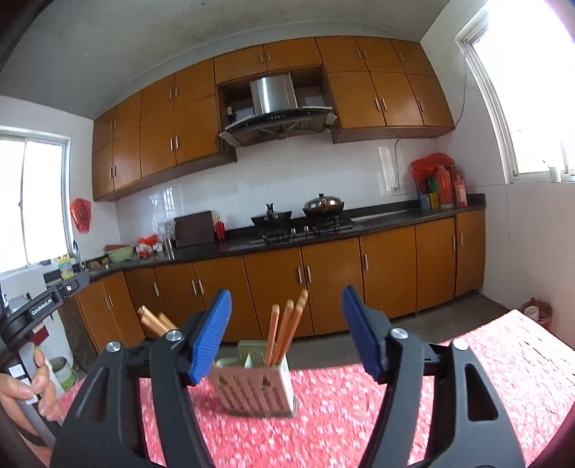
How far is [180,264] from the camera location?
1457 millimetres

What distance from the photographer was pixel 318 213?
1.554 meters

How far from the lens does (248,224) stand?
6.438ft

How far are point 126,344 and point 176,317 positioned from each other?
569mm

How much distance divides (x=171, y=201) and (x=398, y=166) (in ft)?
7.315

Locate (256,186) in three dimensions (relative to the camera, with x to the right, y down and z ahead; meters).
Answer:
(-0.275, -0.417, 1.925)

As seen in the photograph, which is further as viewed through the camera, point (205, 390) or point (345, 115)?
point (345, 115)

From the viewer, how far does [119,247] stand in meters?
1.827

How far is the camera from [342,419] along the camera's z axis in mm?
267

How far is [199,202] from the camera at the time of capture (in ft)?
6.502

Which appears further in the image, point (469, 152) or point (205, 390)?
point (469, 152)

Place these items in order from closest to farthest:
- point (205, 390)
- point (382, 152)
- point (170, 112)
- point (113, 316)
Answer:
point (205, 390) → point (113, 316) → point (170, 112) → point (382, 152)

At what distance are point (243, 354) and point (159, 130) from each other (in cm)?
194.6

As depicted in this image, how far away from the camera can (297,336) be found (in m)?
1.482

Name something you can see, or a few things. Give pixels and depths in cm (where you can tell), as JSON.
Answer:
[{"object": "perforated utensil holder", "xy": [257, 391], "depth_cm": 28.2}, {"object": "red floral tablecloth", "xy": [485, 360]}]

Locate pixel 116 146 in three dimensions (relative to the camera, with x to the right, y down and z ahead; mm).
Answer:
(-1691, -868, 1596)

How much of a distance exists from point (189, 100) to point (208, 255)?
1.304 meters

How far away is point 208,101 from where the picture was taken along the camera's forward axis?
1498 millimetres
